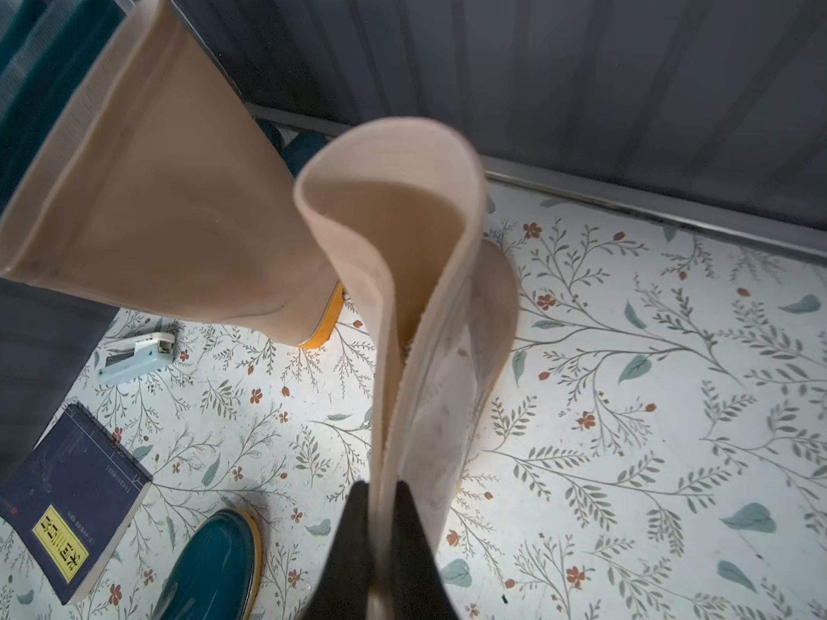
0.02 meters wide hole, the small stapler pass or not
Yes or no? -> no
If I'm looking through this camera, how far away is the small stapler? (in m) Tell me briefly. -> It's 0.443 meters away.
